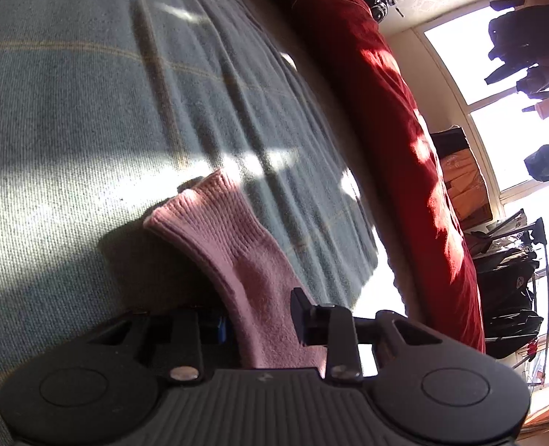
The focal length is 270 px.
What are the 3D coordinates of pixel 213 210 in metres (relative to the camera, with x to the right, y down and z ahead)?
(-0.031, -0.006, 0.138)

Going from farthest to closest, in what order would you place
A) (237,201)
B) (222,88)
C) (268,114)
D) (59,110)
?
(268,114)
(222,88)
(237,201)
(59,110)

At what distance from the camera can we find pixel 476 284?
69.2 centimetres

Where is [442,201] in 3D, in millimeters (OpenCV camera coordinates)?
(367, -49, 513)

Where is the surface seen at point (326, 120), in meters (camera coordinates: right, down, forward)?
(0.081, -0.158, 0.395)

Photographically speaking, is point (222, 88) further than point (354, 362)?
Yes

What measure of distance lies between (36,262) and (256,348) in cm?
11.1

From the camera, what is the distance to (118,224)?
10.7cm

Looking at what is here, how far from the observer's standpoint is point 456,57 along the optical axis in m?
1.541

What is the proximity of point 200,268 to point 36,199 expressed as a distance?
8.0 centimetres

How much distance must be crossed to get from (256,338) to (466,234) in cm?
197.5

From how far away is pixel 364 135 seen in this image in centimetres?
49.5

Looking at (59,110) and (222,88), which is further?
(222,88)

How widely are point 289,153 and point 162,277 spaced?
18.6 cm

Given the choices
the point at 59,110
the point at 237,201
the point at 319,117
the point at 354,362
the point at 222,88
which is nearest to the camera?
the point at 354,362

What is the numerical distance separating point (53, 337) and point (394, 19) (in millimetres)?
2252

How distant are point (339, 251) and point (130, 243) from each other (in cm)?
21.3

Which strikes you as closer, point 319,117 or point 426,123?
point 319,117

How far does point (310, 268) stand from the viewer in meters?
0.221

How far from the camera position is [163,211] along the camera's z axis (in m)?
0.116

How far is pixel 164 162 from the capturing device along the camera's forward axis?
0.139 metres

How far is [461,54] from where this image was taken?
1.507 meters

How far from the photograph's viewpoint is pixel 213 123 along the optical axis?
0.603 ft
